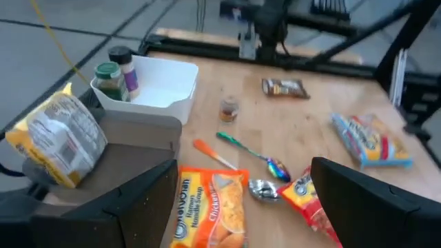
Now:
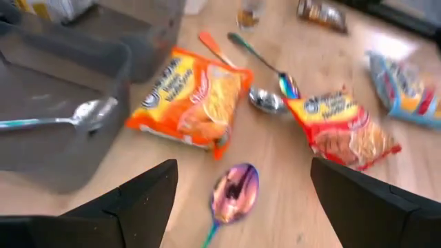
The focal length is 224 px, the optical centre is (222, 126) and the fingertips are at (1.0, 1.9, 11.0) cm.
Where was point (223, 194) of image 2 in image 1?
out of view
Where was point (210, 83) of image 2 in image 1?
[219, 195]
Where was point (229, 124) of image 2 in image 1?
[245, 229]
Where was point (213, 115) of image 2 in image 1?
[230, 227]
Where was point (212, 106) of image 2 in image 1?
[227, 218]
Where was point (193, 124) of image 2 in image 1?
[218, 241]
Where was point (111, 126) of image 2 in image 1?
out of view
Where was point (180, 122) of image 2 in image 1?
[208, 243]
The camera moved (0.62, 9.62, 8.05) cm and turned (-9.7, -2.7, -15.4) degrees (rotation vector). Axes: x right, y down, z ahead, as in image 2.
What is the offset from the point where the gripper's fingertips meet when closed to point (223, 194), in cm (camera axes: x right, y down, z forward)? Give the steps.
Match in image 1: out of view, so can't triangulate
Depth ≈ 22.7 cm
Right of the camera = (x - centre x) × depth / focal length = (223 - 222) × 22.7 / 224 = 0.1 cm
Down from the camera = (y - centre y) × depth / focal length = (194 - 126) × 22.7 / 224 = 6.9 cm
From the fingertips = (right, down, depth) - fingertips = (0.1, 6.9, 22.7) - (1.0, 1.9, 11.0) = (-0.9, 5.0, 11.7) cm
Would the fingertips close on that exact spot? no
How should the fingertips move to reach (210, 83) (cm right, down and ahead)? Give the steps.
Match in image 1: (219, 195)
Lens distortion: small
With the camera's turn undone = (219, 195) rotated by (9.7, 2.7, 15.4) degrees = (217, 154)
Disparity in y = 154 - 83 = 71 px
Pixels from centre = 154 - 126 = 28 px
Depth = (focal length × move down - pixels from centre × move ahead) / disparity = (224 × 9.62 - 28 × 8.05) / 71 = (2154.88 - 225.4) / 71 = 1929.48 / 71 = 27.2 cm
Right of the camera = (x - centre x) × depth / focal length = (210 - 222) × 27.2 / 224 = -1.5 cm
Down from the camera = (y - centre y) × depth / focal length = (83 - 126) × 27.2 / 224 = -5.2 cm
From the fingertips = (right, down, depth) - fingertips = (-1.5, -5.2, 27.2) - (1.0, 1.9, 11.0) = (-2.5, -7.1, 16.2) cm
Would the fingertips close on that exact spot? no
